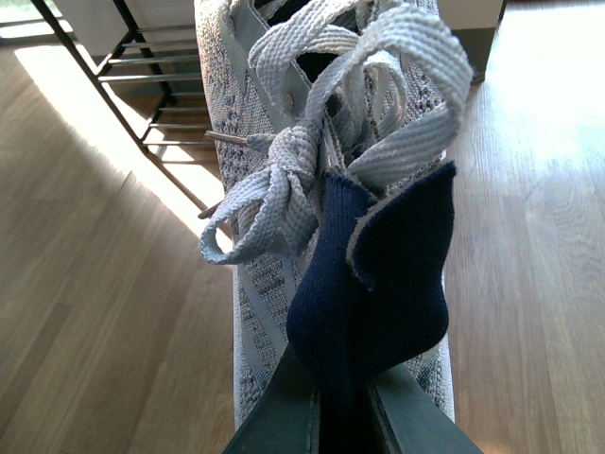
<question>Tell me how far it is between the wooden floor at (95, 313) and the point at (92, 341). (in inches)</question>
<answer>2.1 inches</answer>
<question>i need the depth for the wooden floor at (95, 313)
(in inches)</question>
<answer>25.8 inches</answer>
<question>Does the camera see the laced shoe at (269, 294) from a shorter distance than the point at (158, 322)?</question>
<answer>Yes</answer>
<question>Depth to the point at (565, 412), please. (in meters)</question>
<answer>0.457 meters</answer>
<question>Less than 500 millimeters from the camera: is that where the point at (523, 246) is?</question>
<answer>No</answer>
